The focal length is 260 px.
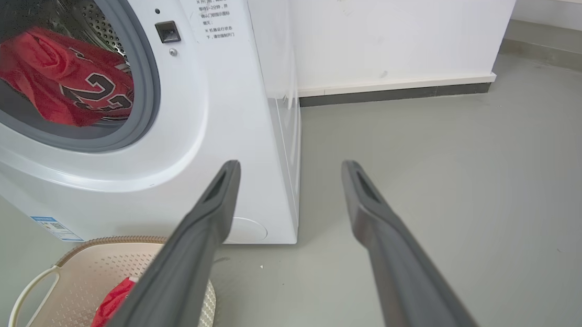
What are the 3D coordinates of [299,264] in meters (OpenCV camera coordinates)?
(0.017, 0.219, 0.568)

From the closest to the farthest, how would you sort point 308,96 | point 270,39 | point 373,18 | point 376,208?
point 376,208
point 270,39
point 373,18
point 308,96

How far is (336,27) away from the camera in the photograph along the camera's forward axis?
791 millimetres

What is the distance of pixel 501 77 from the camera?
96.0 cm

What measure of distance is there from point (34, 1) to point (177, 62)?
51.8cm

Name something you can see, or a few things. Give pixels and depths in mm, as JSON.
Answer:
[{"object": "red jersey", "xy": [66, 85], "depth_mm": 359}, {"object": "dark baseboard", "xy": [398, 93], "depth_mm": 925}]

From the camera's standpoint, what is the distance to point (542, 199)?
59.3 cm

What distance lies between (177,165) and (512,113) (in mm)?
993

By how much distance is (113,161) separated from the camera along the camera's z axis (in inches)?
17.12

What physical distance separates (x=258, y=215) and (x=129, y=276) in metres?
0.326

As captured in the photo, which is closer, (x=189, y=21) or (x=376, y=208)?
(x=376, y=208)

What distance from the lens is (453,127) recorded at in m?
0.805

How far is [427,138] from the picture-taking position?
0.785 metres

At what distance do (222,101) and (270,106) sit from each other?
0.060 metres

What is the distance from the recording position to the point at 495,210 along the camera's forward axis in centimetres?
59.2

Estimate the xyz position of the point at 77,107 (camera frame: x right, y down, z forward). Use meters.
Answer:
(-0.346, -0.091, 0.399)

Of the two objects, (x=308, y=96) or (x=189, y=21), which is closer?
(x=189, y=21)

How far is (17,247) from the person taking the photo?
2.212 feet
